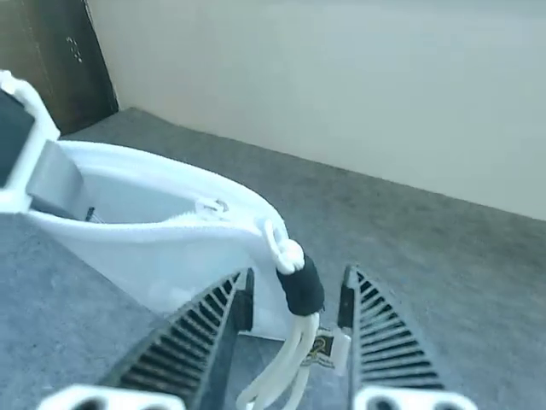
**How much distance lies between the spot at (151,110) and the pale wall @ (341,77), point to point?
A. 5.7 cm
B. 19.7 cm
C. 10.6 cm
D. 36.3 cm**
D

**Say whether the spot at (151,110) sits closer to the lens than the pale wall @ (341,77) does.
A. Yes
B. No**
B

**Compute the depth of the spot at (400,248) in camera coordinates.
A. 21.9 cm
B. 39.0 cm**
B

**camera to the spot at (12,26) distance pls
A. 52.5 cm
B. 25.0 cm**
A

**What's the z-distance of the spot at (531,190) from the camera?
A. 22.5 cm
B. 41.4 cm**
B

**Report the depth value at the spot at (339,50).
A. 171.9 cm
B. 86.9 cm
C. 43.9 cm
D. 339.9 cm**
C

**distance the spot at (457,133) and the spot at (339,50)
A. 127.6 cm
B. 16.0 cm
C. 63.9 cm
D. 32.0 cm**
B

